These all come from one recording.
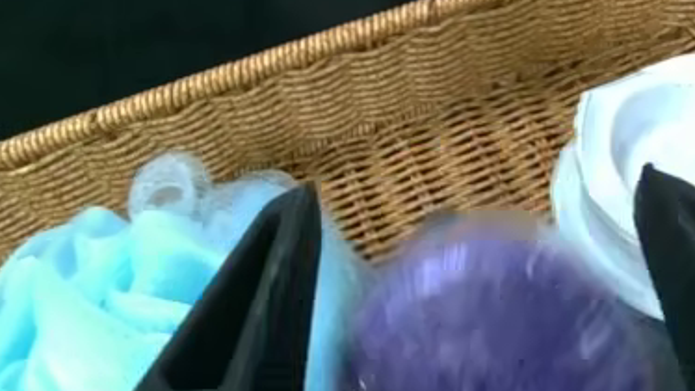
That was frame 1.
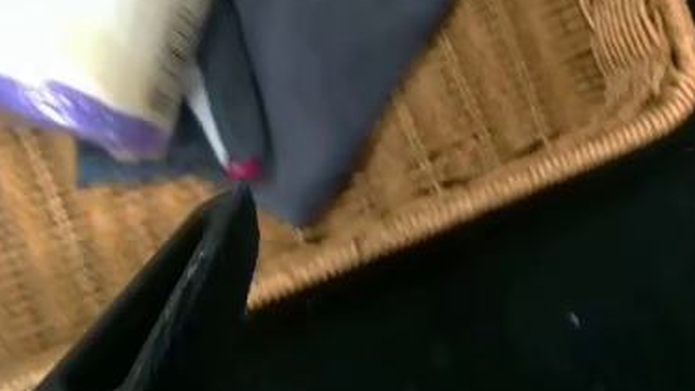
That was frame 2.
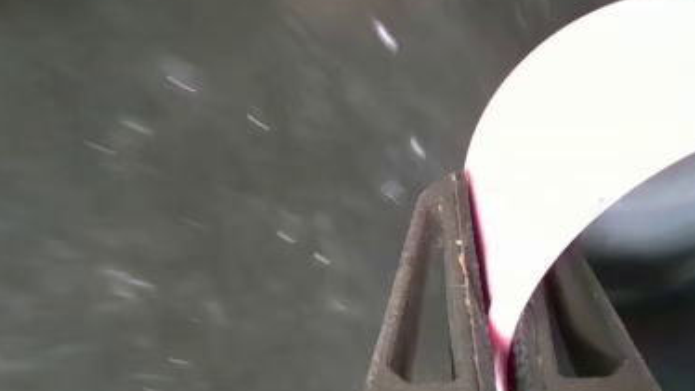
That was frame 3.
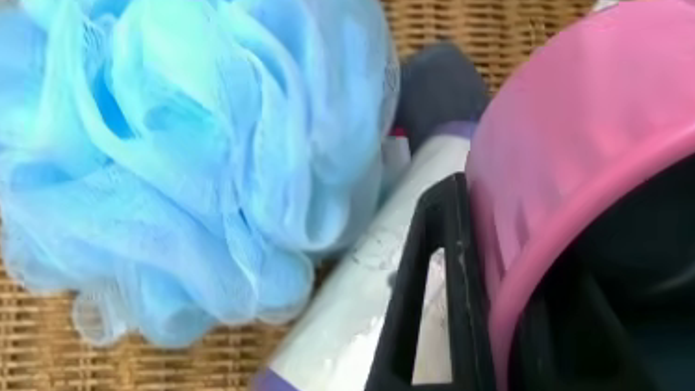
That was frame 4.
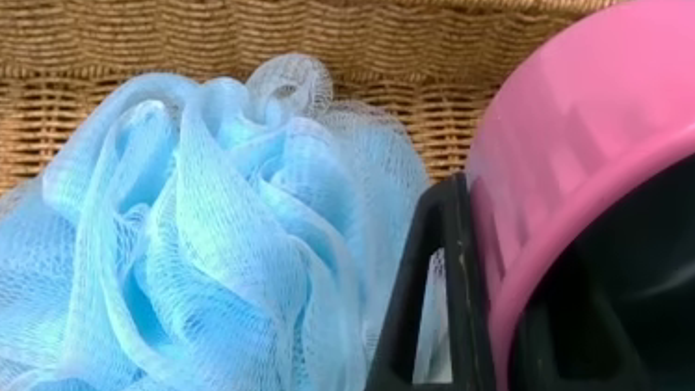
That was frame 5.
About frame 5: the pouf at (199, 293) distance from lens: 14.6 cm
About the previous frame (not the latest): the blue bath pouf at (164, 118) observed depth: 16.6 cm
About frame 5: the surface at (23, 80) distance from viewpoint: 27.3 cm
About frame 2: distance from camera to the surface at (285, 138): 23.6 cm
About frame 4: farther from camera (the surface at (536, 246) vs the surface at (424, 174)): the surface at (424, 174)
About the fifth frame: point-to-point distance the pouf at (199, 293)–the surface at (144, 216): 2.4 cm
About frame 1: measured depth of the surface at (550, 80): 27.1 cm
